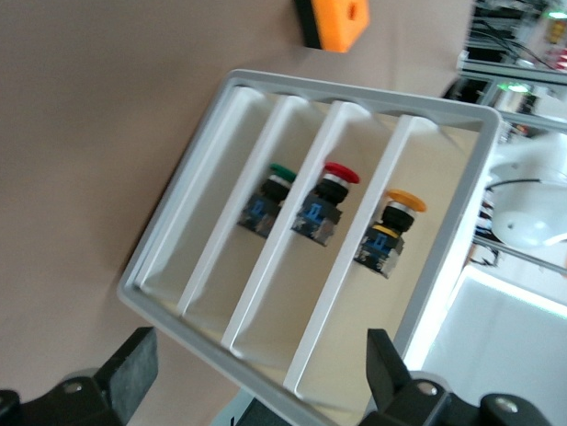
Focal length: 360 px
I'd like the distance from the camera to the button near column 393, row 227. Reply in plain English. Looking through the camera, the button near column 393, row 227 is about 32.0 centimeters away.
